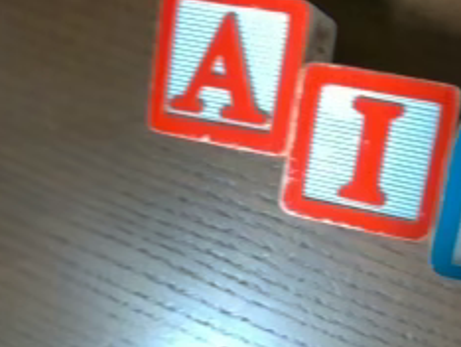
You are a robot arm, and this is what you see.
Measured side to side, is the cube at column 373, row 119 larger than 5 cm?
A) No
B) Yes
A)
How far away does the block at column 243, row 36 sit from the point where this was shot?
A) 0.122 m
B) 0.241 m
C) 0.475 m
A)
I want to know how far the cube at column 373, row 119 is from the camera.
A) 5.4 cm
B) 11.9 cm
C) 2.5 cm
B)
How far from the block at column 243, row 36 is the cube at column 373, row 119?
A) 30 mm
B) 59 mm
A)
